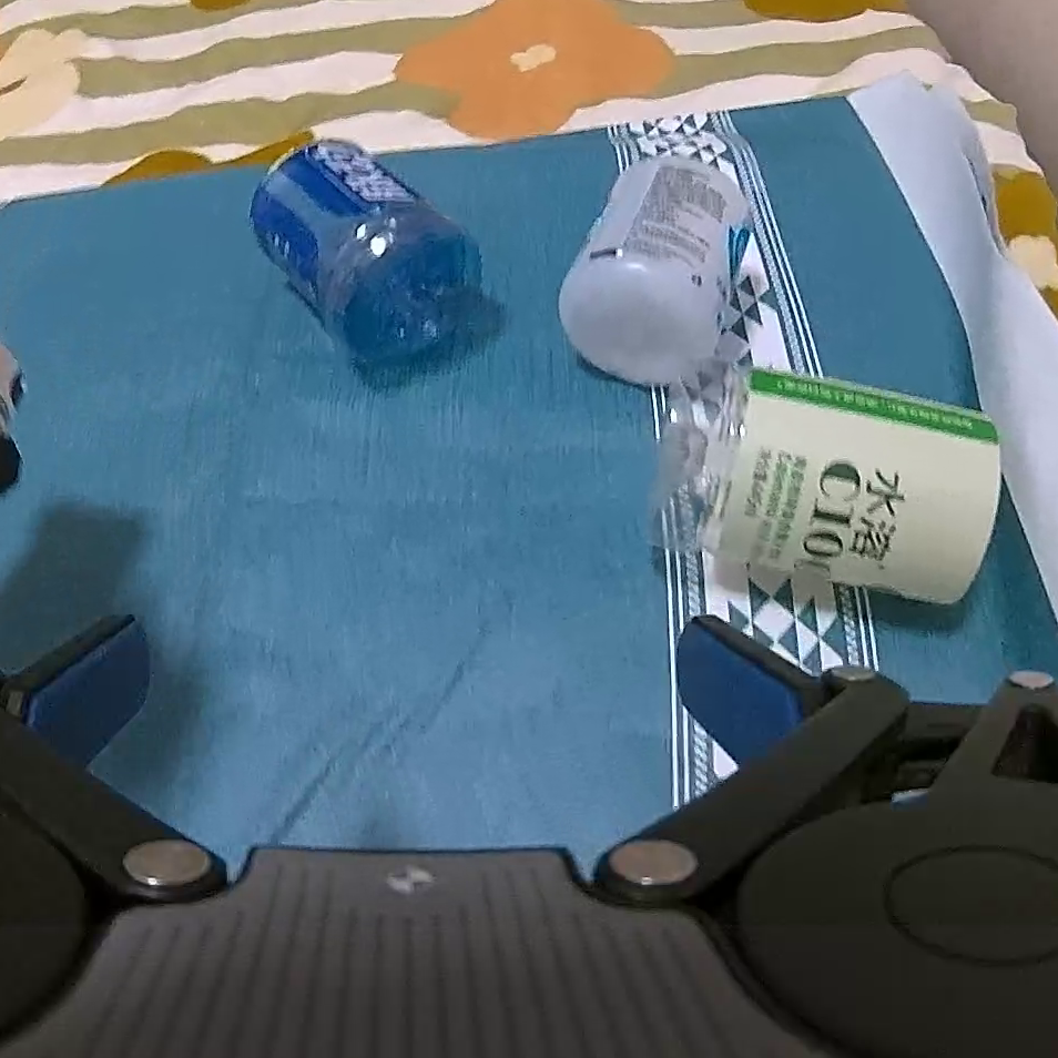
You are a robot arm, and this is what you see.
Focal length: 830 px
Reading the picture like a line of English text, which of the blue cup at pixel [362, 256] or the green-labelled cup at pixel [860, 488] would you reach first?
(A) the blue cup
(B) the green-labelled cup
(A) the blue cup
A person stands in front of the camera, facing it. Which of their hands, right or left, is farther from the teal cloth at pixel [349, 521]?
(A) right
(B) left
(B) left
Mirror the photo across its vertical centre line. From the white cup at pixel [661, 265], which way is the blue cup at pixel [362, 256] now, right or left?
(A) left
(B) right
(B) right
